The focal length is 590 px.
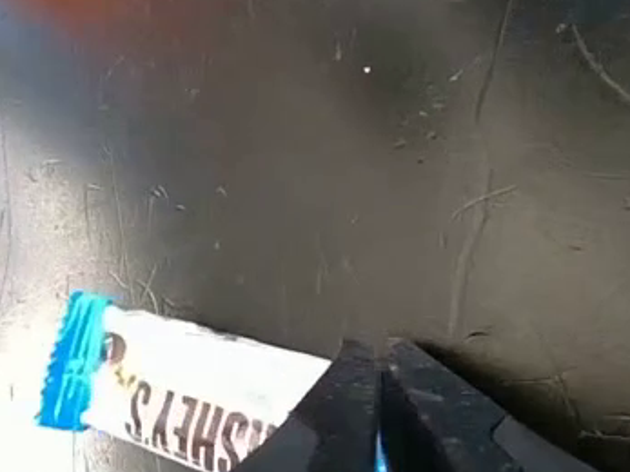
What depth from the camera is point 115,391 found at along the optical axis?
0.413ft

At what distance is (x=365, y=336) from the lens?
0.101 meters

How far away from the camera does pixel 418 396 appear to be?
0.260 ft

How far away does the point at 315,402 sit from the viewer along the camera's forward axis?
3.05 inches

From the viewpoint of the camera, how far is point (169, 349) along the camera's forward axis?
12.2 cm

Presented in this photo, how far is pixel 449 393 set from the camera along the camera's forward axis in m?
0.079

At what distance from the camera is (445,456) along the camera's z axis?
0.206ft

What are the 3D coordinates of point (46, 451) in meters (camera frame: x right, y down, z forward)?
(-0.073, 0.058, 0.155)

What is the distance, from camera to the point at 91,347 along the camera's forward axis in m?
0.132

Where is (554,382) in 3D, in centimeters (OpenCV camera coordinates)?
(3.4, 2.1, 8.3)

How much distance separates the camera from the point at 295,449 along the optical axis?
6.5 centimetres

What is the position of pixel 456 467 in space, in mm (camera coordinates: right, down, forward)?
(15, 24, 60)
